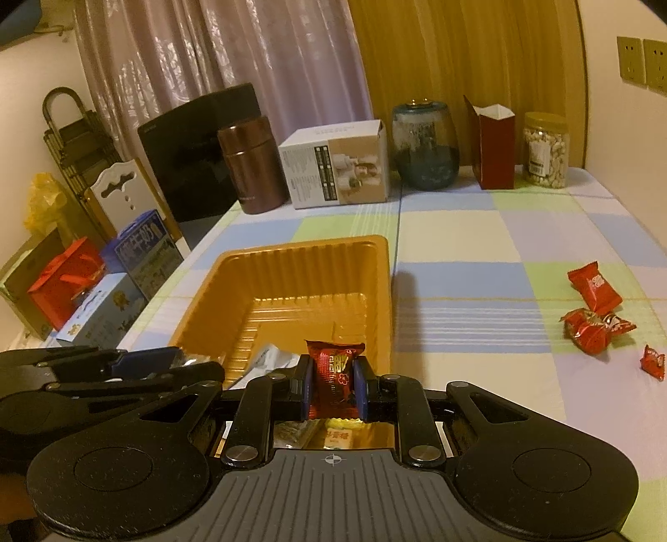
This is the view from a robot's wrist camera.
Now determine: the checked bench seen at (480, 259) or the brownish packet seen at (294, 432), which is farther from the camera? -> the checked bench
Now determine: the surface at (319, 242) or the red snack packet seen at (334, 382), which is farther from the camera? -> the surface at (319, 242)
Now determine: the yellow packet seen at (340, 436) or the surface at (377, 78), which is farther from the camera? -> the surface at (377, 78)
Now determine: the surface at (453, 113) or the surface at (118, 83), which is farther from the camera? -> the surface at (118, 83)
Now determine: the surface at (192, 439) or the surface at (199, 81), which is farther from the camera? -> the surface at (199, 81)
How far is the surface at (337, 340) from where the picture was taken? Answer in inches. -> The camera is 12.9 in from the surface at (337, 340).
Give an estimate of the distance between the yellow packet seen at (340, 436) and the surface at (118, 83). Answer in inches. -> approx 86.9 in
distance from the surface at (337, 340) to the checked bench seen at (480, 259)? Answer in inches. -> roughly 8.4 in
